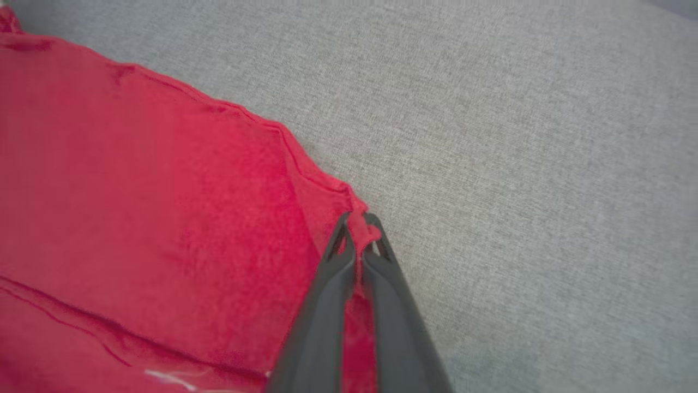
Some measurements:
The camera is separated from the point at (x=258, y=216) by 5.2 in.
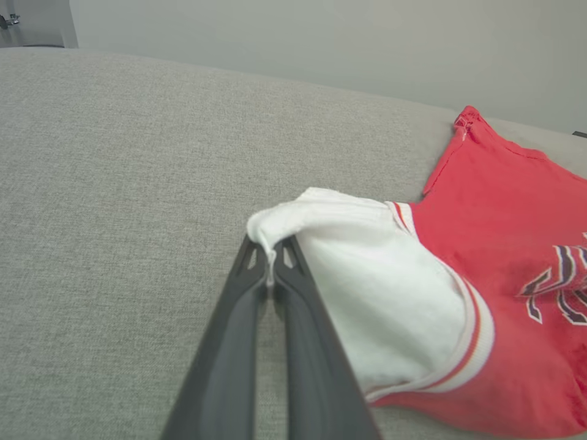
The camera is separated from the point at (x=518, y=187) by 12.7 in.
